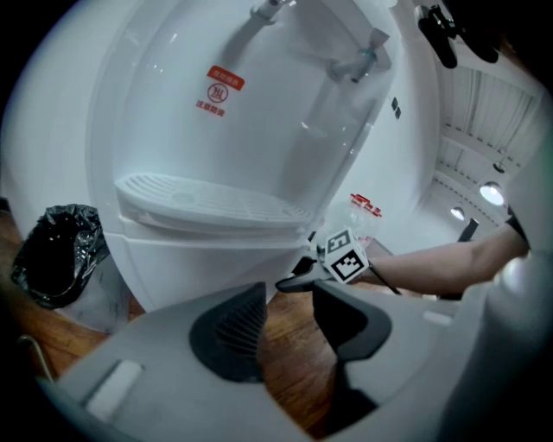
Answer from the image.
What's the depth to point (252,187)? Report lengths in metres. Roughly 0.153 metres.
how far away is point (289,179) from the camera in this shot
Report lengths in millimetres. Roughly 170 millimetres.
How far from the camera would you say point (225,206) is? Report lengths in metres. Roughly 0.112 metres.
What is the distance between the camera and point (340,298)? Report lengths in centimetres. Roughly 6.6 centimetres.
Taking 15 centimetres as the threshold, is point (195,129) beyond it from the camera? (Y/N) N.
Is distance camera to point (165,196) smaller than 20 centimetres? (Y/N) Y.
